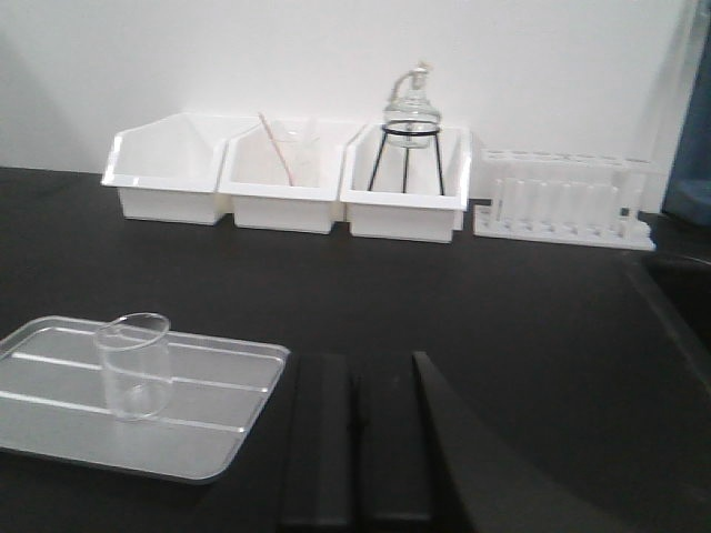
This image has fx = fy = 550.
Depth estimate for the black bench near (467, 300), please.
55.6 cm, roughly.
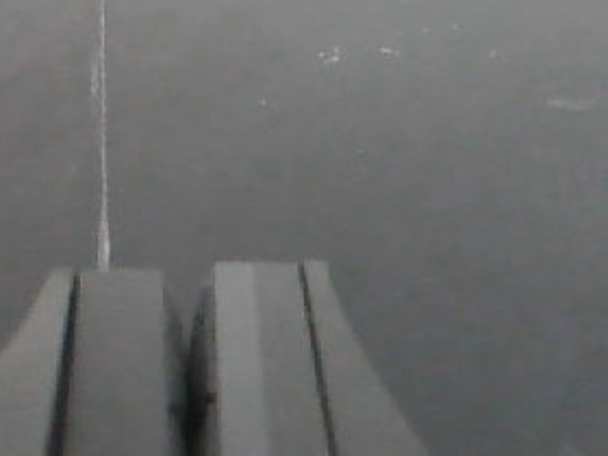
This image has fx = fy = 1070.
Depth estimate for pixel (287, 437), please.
8.9 cm, roughly.
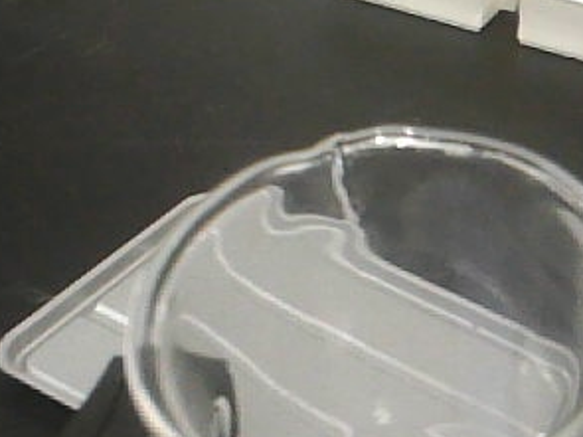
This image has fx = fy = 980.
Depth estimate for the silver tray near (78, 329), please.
45.3 cm, roughly.
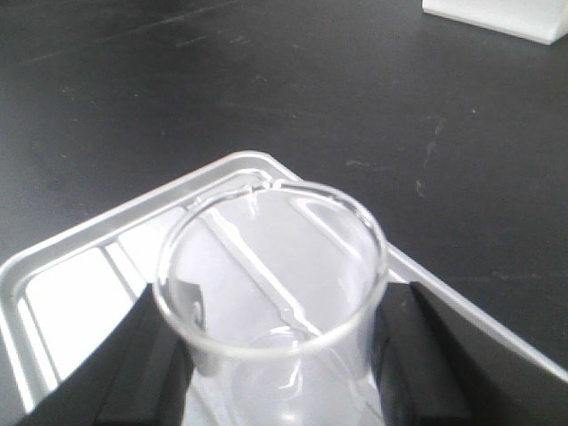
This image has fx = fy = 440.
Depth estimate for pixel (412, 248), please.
20.7 cm, roughly.
